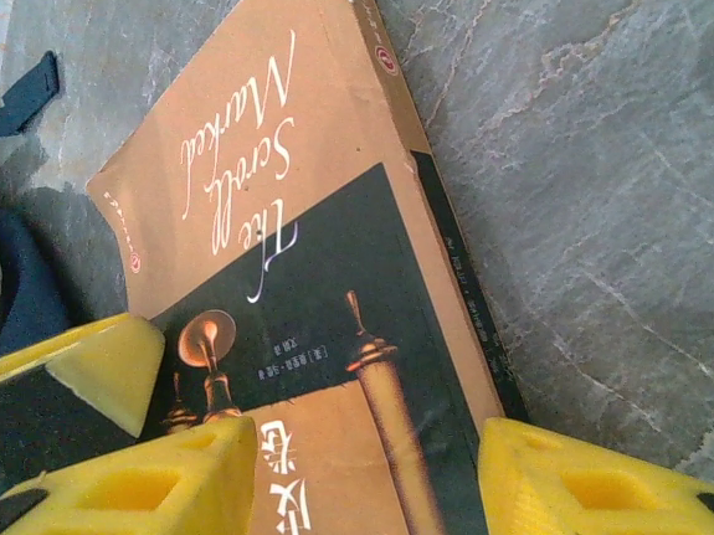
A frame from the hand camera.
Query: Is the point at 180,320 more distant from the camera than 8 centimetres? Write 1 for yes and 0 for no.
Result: 1
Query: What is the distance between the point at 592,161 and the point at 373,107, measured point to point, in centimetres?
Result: 4.7 centimetres
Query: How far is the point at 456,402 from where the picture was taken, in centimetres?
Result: 9.8 centimetres
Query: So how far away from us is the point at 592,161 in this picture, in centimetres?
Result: 8.9 centimetres
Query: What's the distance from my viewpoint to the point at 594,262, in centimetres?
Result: 9.1 centimetres
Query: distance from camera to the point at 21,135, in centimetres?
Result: 36.6 centimetres
